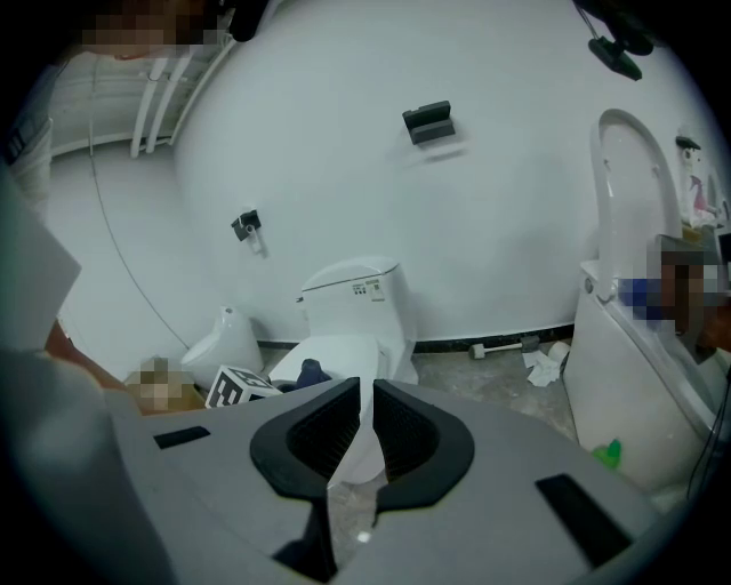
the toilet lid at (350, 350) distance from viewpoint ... 46.3 centimetres
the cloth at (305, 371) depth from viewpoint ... 29.5 centimetres
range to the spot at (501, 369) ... 66.8 centimetres
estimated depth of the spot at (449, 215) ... 61.1 centimetres
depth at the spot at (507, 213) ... 52.3 centimetres
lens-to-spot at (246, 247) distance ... 105.5 centimetres
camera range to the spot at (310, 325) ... 67.8 centimetres
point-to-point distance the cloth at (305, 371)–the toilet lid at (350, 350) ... 18.1 centimetres
